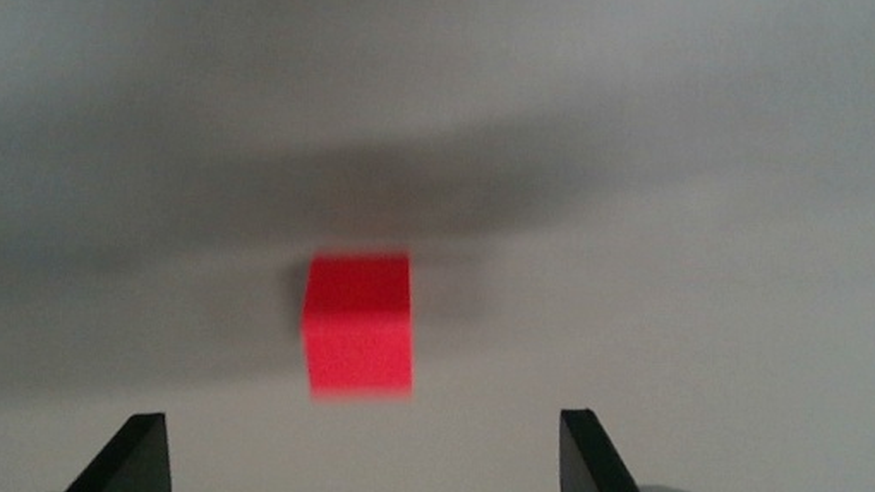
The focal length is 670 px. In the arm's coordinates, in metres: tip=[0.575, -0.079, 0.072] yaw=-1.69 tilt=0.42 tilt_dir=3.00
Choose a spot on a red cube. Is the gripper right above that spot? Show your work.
Red cube: at (357, 309)
Where the gripper would land: (377, 229)
Error right in the image ≈ -0.006 m
Error up in the image ≈ -0.015 m
Image right, in the arm's axes = (cos(yaw), sin(yaw)) = (cos(-1.69), sin(-1.69)) = (-0.119, -0.993)
Image up, in the arm's axes = (-sin(yaw), cos(yaw)) = (0.993, -0.119)
Move = error right × image right + error up × image up = -0.006 × (-0.119, -0.993) + (-0.015) × (0.993, -0.119) = (-0.014, 0.008) m
Target = tip + move = (0.575, -0.079) + (-0.014, 0.008) = (0.561, -0.071) m
Length of the move = √((-0.014)² + 0.008²) = 0.016 m
Lined up (within 0.02 m)? 0.016 < 0.02, so yes
